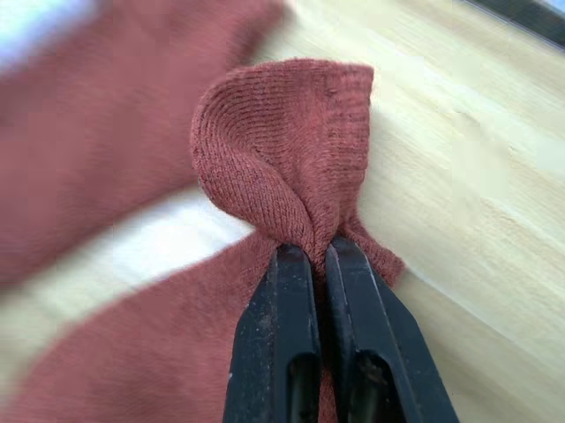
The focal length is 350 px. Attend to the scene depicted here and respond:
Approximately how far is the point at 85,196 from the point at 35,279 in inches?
1.40

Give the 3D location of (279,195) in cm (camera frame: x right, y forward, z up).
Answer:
(-0.1, 9.4, 0.4)

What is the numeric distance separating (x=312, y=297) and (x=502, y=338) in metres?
0.086

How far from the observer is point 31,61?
0.486ft

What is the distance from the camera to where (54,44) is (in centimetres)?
15.0

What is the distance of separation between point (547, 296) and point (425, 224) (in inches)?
1.86

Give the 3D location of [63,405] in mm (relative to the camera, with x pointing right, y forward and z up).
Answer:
(-68, 104, -61)

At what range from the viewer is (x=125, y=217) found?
131mm

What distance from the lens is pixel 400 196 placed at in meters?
0.128

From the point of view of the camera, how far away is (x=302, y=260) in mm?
80

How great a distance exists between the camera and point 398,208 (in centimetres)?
12.7

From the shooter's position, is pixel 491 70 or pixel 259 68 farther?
pixel 491 70

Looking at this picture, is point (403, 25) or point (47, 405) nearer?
point (47, 405)

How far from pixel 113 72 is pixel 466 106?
0.483 feet

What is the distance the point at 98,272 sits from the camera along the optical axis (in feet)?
0.416

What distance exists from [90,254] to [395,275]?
0.364 ft

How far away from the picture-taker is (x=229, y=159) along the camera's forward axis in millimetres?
94

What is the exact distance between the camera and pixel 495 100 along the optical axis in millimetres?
140

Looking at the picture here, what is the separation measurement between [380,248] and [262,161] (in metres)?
0.044

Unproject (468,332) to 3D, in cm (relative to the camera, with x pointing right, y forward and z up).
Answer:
(6.2, 11.6, -4.2)
